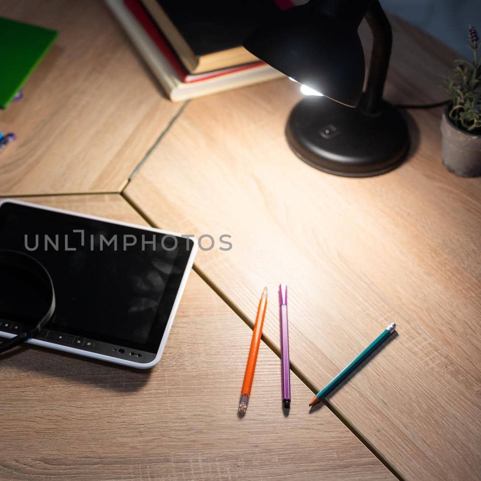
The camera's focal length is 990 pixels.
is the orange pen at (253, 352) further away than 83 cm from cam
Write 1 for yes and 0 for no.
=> 1
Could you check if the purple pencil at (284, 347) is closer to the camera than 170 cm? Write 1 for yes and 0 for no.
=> 1
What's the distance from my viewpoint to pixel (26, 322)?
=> 108.2 cm
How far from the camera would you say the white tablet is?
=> 111.0 cm
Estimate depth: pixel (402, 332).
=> 107.0 cm
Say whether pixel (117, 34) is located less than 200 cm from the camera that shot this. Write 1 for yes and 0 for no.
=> 1
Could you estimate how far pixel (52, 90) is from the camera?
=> 132.8 cm
